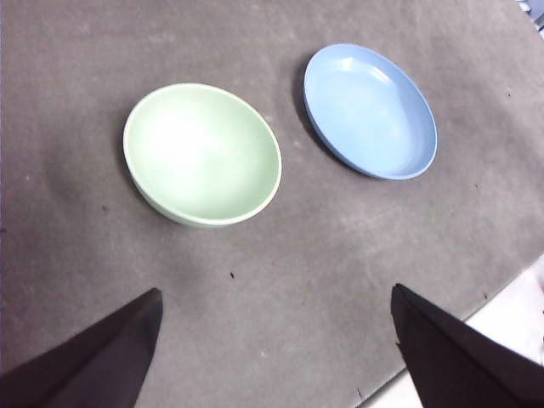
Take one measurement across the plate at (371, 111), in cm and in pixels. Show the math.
Real span: about 20.2 cm
Opposite edges: (312, 56), (425, 170)
Apparent span = sqrt((425 - 312)^2 + (170 - 56)^2) = 161 px
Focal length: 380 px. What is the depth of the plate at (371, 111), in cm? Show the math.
Distance from the camera = focal length * real span / apparent span = 380 * 20.2 / 161 = 47.7 cm
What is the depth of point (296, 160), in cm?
44.1
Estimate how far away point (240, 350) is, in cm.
33.1
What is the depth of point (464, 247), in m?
0.496
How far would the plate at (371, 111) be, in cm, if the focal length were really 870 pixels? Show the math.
Distance from the camera = focal length * real span / apparent span = 870 * 20.2 / 161 = 109.2 cm
